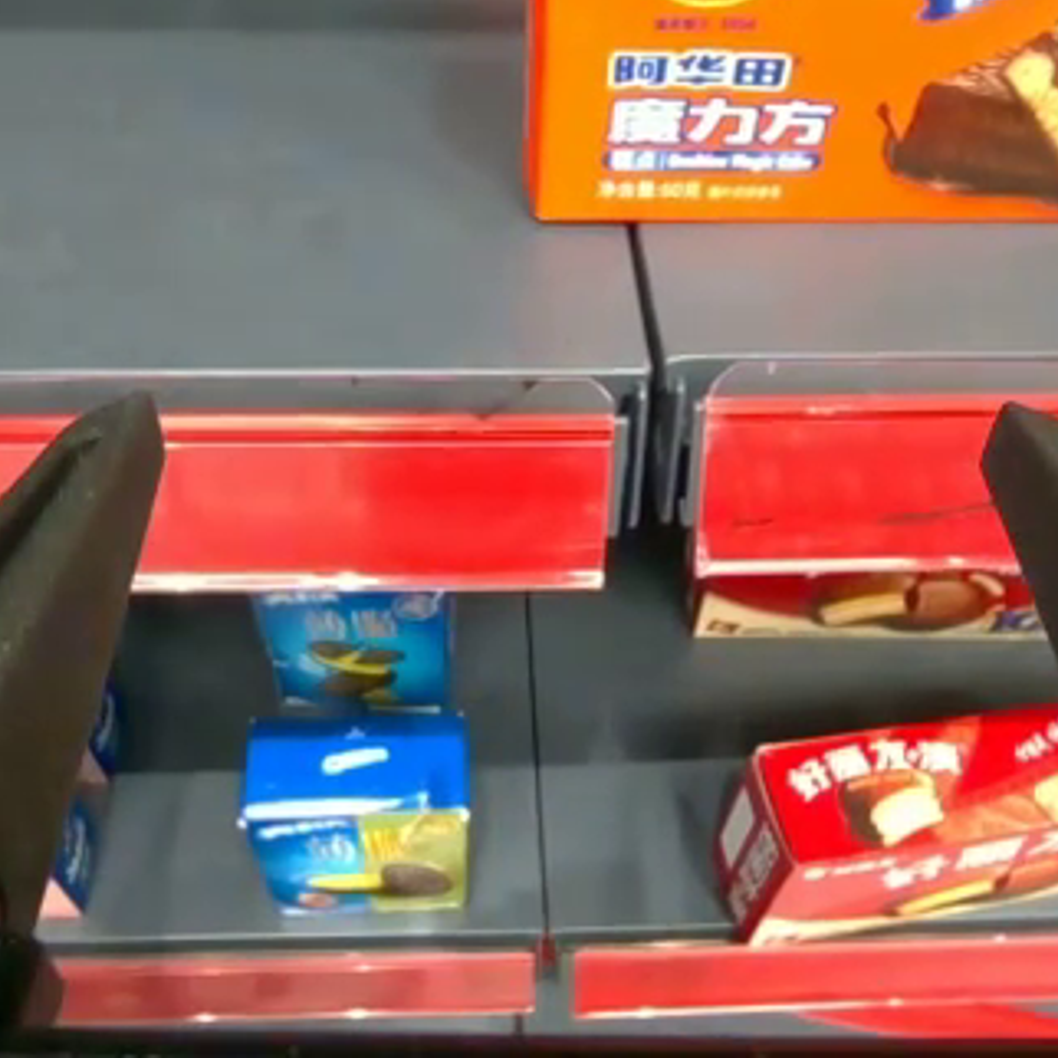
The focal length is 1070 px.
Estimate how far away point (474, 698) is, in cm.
61.8
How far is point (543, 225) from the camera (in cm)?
25.3
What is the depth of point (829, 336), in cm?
23.0
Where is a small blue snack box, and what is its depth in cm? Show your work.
Position in the image: (353, 790)
Opposite edges: (241, 817), (467, 810)
Apparent size = sqrt((467 - 241)**2 + (817 - 810)**2) = 226 px
Real size ~ 9.7 cm
Depth = focal length * real size / apparent size = 1070 * 9.7 / 226 = 45.9 cm
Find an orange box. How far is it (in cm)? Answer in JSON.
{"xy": [951, 44], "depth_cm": 22.0}
